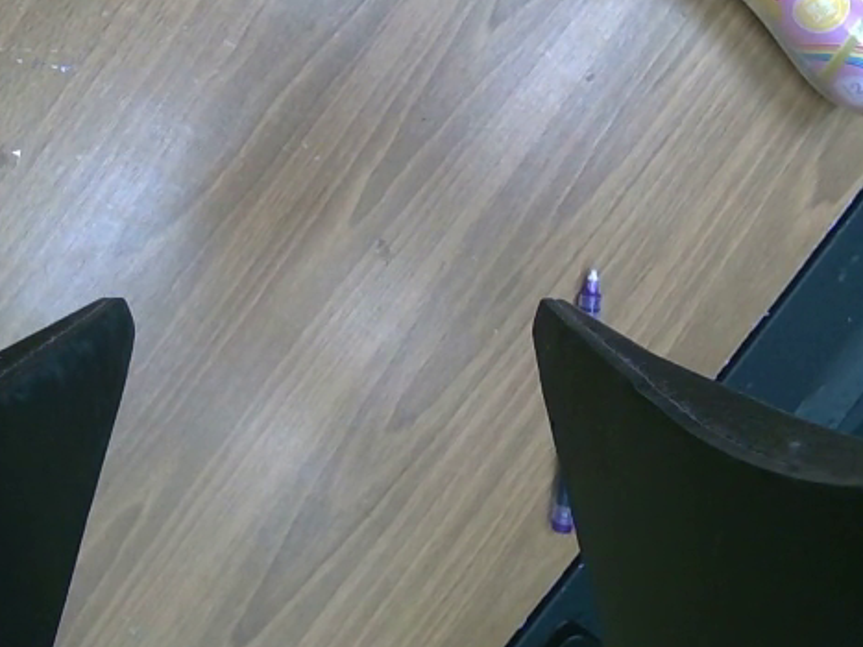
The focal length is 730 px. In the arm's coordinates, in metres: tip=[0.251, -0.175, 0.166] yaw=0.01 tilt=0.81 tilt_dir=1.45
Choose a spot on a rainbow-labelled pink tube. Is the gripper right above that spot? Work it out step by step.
Rainbow-labelled pink tube: at (856, 26)
Where the gripper would land: (298, 244)
Offset right in the picture ≈ 0.215 m
Offset up in the picture ≈ 0.086 m
Picture right, in the arm's axes = (cos(yaw), sin(yaw)) = (cos(0.01), sin(0.01)) = (1.000, 0.010)
Picture up, in the arm's axes = (-sin(yaw), cos(yaw)) = (-0.010, 1.000)
Move = offset right · picture right + offset up · picture up = 0.215 · (1.000, 0.010) + 0.086 · (-0.010, 1.000) = (0.214, 0.088) m
Goal = tip + move = (0.251, -0.175) + (0.214, 0.088) = (0.465, -0.087) m
Distance to move = √(0.214² + 0.088²) = 0.231 m
Lined up (within 0.02 m)? 0.231 ≥ 0.02, so no
